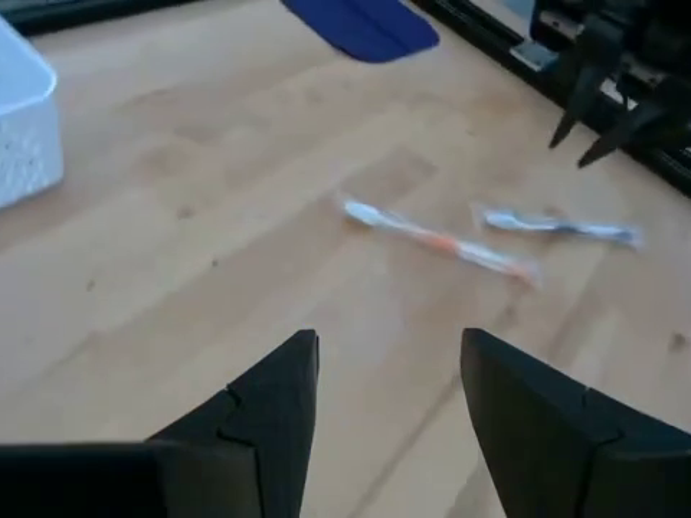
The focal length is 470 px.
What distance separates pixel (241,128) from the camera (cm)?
44.3 cm
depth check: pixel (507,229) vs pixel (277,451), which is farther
pixel (507,229)
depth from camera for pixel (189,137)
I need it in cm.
41.8 cm
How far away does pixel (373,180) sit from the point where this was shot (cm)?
45.3 cm
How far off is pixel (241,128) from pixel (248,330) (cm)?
21.0 cm
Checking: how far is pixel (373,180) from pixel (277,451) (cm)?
40.0 cm
